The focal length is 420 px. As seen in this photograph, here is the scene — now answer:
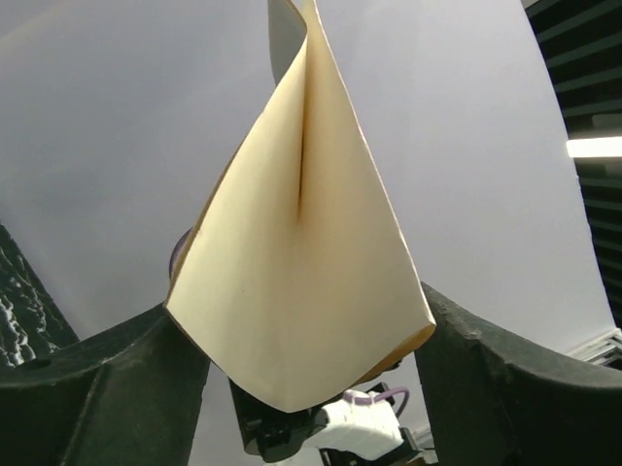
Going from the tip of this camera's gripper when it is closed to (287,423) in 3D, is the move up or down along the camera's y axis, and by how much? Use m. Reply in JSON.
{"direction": "down", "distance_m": 0.129}

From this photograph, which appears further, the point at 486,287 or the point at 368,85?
the point at 486,287

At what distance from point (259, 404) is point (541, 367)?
29.4 cm

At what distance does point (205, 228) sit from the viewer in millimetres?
112

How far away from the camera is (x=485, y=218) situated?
78.6cm

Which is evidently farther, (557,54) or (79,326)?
(557,54)

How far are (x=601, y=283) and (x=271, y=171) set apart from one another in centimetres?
93.3

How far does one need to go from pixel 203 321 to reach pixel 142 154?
0.718m

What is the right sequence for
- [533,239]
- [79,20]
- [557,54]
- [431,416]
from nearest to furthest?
[431,416], [79,20], [533,239], [557,54]

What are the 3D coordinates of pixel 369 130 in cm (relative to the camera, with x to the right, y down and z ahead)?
(10.4, -18.0, 74.0)

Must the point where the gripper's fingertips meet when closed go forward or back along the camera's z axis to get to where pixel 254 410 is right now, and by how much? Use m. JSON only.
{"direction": "forward", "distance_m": 0.183}

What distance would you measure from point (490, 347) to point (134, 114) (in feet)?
2.556

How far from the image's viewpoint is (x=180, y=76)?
0.739 metres

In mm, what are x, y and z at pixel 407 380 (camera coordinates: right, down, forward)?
(200, 304, 860)

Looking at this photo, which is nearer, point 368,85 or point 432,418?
point 432,418

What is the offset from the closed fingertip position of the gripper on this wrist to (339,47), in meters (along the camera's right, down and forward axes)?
(0.049, -0.334, 0.561)

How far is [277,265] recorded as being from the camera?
5.14 inches

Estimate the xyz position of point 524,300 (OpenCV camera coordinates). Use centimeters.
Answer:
(42.8, 13.5, 82.9)

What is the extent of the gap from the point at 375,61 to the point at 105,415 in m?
0.738

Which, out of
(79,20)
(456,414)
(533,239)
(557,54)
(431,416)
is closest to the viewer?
(456,414)

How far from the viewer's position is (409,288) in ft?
0.360

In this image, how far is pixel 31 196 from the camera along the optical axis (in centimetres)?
75.4

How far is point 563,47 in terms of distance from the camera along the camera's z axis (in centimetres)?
210.4

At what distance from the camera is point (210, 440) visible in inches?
33.44

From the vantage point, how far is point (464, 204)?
0.778 m

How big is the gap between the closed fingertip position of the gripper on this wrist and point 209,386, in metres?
0.764

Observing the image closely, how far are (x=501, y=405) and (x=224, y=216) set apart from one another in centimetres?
8.0
